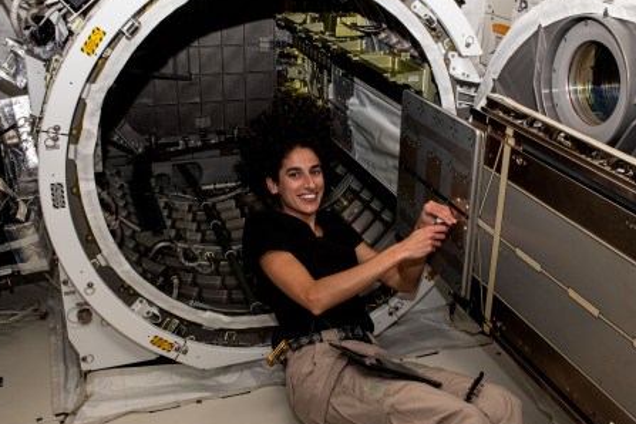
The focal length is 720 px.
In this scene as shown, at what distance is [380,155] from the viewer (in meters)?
4.07

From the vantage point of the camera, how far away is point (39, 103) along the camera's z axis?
3.54 meters

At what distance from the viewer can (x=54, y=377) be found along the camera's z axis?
11.9 feet

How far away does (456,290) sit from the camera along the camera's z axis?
296 centimetres

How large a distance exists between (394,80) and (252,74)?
212 centimetres

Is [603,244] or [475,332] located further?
[475,332]

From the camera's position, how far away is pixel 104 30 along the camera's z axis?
2.85m

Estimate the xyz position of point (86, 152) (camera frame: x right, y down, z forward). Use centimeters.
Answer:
(-95, -24, 303)

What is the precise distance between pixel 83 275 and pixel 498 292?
5.67ft

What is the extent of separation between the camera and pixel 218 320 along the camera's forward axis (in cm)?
350

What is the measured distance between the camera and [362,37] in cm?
415

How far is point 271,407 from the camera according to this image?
3375 mm

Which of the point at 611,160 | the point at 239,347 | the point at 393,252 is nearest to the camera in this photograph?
the point at 611,160

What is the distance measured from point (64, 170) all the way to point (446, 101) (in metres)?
1.67

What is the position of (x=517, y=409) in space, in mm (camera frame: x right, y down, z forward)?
(717, 708, 2600)

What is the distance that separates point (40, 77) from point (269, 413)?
1915mm

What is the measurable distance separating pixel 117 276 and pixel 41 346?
0.94m

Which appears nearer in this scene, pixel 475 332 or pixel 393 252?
pixel 393 252

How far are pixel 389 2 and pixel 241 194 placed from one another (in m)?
2.46

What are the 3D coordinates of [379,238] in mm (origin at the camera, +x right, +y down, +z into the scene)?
(363, 155, 4274)

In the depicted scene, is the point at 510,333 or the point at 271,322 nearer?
the point at 510,333

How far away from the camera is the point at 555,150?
7.63 feet

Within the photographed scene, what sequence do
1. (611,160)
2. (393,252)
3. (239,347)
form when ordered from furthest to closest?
(239,347)
(393,252)
(611,160)
